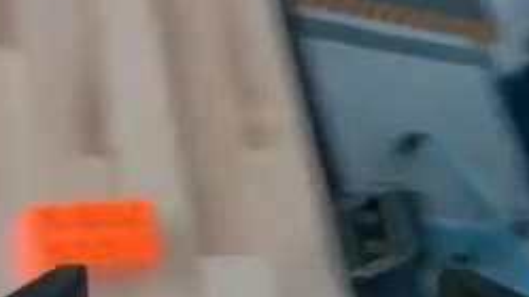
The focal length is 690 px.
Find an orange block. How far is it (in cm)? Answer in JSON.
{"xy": [103, 236], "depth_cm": 33.0}
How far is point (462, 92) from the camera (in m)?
1.993
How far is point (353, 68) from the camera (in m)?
1.828
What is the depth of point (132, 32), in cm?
42.5
